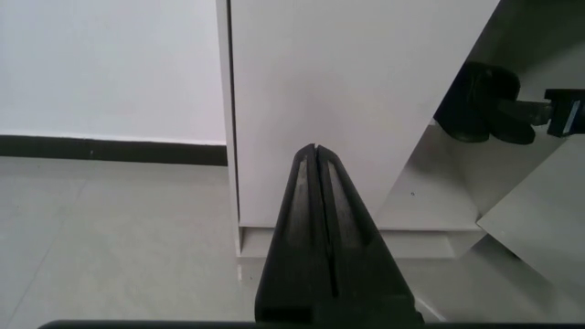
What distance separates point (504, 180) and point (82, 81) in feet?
3.020

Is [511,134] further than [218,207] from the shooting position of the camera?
No

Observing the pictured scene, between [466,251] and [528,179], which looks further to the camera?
[466,251]

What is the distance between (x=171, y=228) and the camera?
0.701 meters

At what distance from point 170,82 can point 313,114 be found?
42.4 cm

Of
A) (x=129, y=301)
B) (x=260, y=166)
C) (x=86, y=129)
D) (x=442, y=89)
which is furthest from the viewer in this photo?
(x=86, y=129)

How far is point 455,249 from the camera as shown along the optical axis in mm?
731

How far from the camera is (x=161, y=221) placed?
0.709 m

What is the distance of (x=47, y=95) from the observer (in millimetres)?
667

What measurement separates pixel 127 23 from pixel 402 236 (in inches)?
30.39

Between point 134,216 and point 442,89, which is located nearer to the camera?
point 442,89

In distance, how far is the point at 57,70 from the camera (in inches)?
24.69

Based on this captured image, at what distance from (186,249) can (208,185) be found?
178 mm

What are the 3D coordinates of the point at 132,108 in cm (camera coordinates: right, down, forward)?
(-37.2, -14.2, 69.8)

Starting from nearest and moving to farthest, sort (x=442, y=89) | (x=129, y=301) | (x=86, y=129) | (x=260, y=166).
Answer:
1. (x=442, y=89)
2. (x=260, y=166)
3. (x=129, y=301)
4. (x=86, y=129)

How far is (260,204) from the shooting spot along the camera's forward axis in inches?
19.95

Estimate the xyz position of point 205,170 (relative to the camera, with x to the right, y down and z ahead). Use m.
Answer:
(-0.228, 0.007, 0.808)

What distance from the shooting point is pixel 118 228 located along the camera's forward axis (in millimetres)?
688

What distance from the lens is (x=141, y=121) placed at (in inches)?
28.47

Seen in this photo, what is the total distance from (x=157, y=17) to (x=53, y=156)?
504 millimetres

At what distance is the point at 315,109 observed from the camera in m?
0.368

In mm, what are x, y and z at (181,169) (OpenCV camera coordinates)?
(-292, 4, 803)

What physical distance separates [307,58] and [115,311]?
1.986 ft
